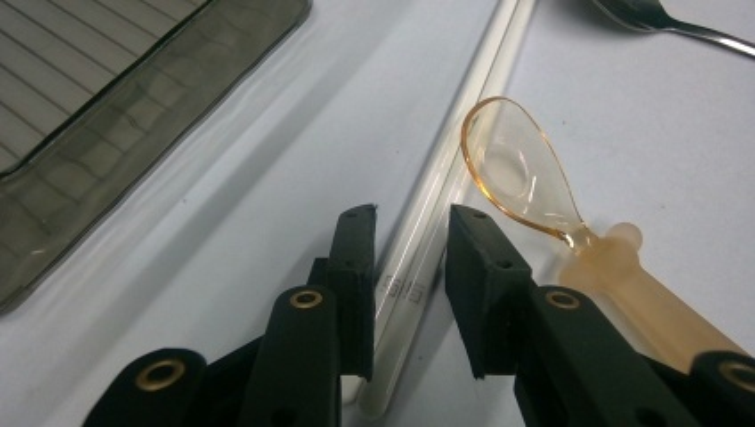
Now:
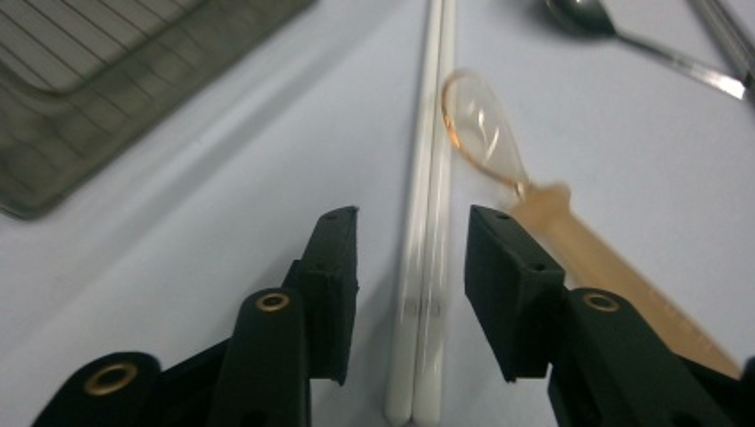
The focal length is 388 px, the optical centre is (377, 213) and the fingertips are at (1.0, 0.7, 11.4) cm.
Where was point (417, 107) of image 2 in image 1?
[439, 135]
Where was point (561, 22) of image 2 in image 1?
[607, 20]
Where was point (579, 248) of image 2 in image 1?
[647, 307]
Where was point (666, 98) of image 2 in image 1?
[739, 101]
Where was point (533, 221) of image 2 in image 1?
[593, 282]
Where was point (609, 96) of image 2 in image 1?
[670, 106]
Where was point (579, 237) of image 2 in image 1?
[649, 296]
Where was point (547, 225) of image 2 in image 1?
[612, 285]
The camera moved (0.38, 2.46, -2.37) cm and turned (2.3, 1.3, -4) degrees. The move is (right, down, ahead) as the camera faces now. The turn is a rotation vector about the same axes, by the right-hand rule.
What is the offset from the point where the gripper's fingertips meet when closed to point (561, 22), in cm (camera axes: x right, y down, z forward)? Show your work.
Same point in image 1: (607, 20)
Lens distortion: small
With the camera's turn undone = (607, 20) rotated by (-2.3, -1.3, 4) degrees = (603, 57)
Parallax in x = 603 - 561 = 42 px
Pixels from centre = 603 - 377 = 226 px
Depth = (focal length * move right - pixels from centre * move ahead) / parallax = (388 * 0.38 - 226 * (-2.37)) / 42 = (147.44 - (-535.62)) / 42 = 683.06 / 42 = 16.3 cm
Right of the camera = (x - centre x) * depth / focal length = (561 - 377) * 16.3 / 388 = 7.7 cm
Down from the camera = (y - centre y) * depth / focal length = (22 - 213) * 16.3 / 388 = -8.0 cm
Offset = (right, down, depth) - fingertips = (7.7, -8.0, 16.3) - (1.0, 0.7, 11.4) = (6.7, -8.7, 4.9) cm
Between the fingers? no
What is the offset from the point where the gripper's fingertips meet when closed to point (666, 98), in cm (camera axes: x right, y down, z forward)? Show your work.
Same point in image 1: (739, 101)
Lens distortion: small
With the camera's turn undone = (739, 101) rotated by (-2.3, -1.3, 4) degrees = (726, 144)
Parallax in x = 726 - 666 = 60 px
Pixels from centre = 726 - 377 = 349 px
Depth = (focal length * move right - pixels from centre * move ahead) / parallax = (388 * 0.38 - 349 * (-2.37)) / 60 = (147.44 - (-827.13)) / 60 = 974.57 / 60 = 16.2 cm
Right of the camera ~ 12.2 cm
Down from the camera ~ -4.9 cm
Offset = (right, down, depth) - fingertips = (12.2, -4.9, 16.2) - (1.0, 0.7, 11.4) = (11.2, -5.6, 4.8) cm
Between the fingers? no
